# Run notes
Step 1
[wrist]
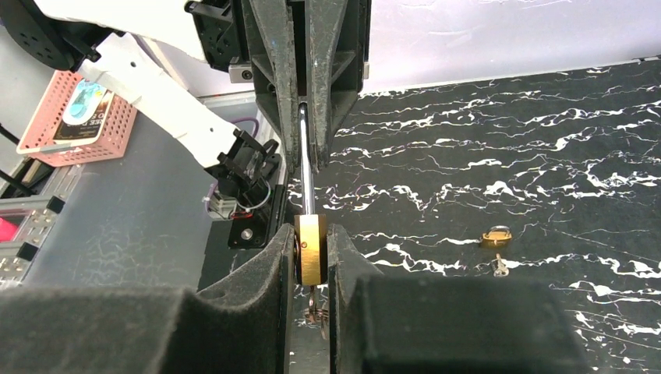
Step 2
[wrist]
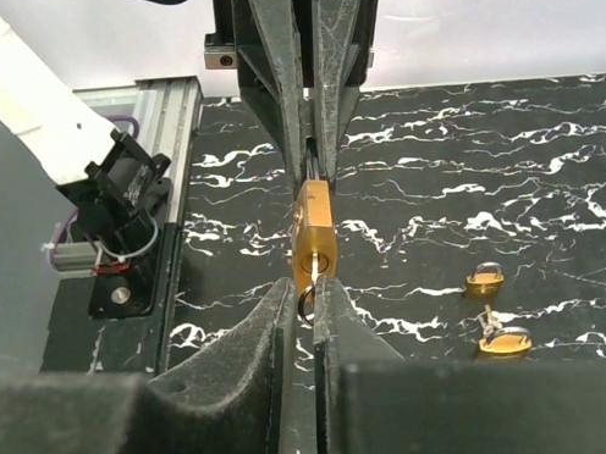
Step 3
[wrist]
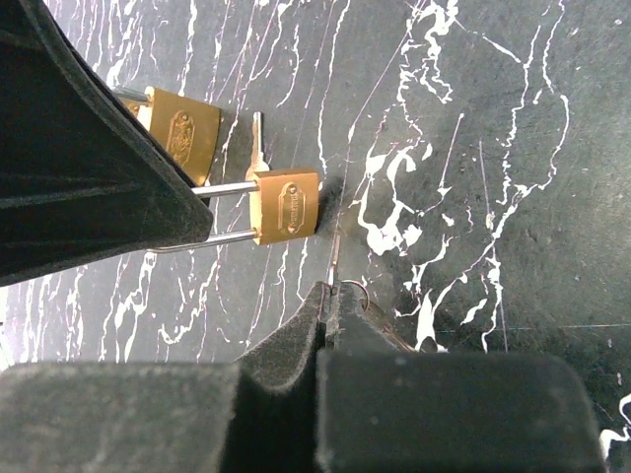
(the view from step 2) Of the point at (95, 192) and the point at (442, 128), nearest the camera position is the point at (95, 192).
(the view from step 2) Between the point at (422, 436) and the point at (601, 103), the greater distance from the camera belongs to the point at (601, 103).
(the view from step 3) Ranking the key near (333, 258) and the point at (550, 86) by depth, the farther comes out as the key near (333, 258).
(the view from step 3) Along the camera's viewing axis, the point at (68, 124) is 11.4 cm out.
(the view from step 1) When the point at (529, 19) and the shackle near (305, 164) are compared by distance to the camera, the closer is the shackle near (305, 164).
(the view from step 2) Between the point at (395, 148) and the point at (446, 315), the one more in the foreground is the point at (446, 315).
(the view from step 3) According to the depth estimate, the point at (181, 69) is 29.1 cm from the camera.
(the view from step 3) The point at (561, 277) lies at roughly 11.8 cm from the camera.
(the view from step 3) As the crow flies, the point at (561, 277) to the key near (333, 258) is 9.1 cm.
